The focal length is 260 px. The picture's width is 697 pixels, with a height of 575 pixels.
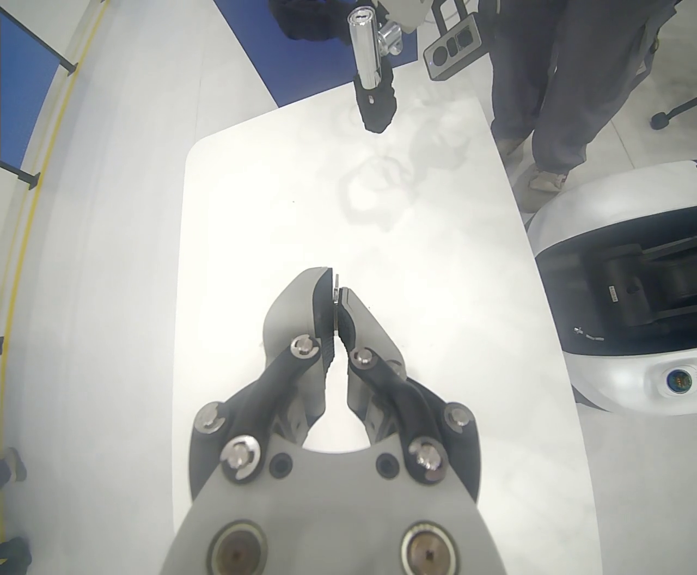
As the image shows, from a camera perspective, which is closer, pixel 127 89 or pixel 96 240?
pixel 96 240

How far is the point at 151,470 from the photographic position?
118.8 cm

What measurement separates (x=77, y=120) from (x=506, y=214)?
353.3 centimetres

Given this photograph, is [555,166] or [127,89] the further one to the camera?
[127,89]

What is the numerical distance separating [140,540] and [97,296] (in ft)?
4.435

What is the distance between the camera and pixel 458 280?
1.196 feet

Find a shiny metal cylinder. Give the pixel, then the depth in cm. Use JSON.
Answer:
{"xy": [364, 50], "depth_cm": 17.3}

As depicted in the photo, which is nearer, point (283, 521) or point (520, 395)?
point (283, 521)

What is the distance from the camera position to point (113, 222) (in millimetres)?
1654

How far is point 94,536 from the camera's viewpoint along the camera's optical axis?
1.197 metres

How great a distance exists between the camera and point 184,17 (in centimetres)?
205.1

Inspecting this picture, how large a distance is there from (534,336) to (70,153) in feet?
10.977

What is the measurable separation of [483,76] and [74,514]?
3.121m

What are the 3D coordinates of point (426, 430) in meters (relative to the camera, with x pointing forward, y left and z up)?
(0.068, -0.023, -0.038)

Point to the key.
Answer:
(338,288)

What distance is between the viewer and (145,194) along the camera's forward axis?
63.85 inches

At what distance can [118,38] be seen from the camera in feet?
7.782

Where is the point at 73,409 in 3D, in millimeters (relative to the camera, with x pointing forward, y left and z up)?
(1411, 1561, -719)

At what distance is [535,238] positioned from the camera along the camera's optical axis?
2.190 feet
